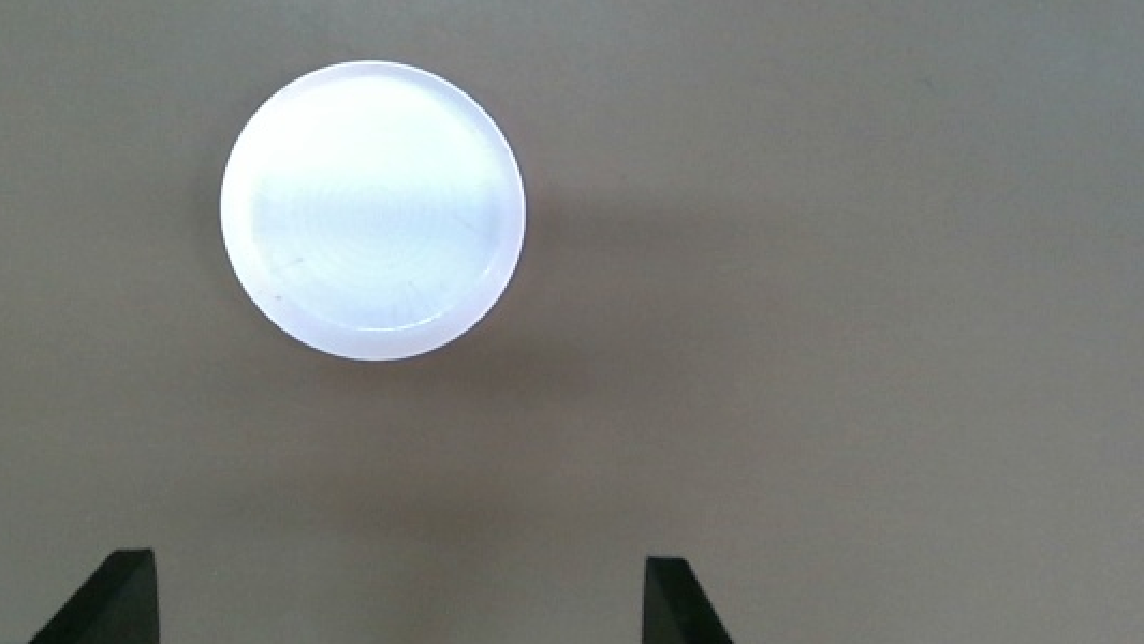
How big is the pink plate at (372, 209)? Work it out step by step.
Real size ≈ 18.7 cm
Edge pixels: (264, 102), (481, 319)
Size in pixels = √((481 - 264)² + (319 - 102)²) = 307 px
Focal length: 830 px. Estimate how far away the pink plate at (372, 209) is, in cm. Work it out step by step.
Distance from the camera = focal length · real size / size in pixels = 830 · 18.7 / 307 = 50.6 cm
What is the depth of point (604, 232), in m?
0.533
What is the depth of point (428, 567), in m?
0.589
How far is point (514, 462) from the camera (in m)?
0.570
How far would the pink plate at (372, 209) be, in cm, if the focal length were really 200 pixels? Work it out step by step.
Distance from the camera = focal length · real size / size in pixels = 200 · 18.7 / 307 = 12.2 cm
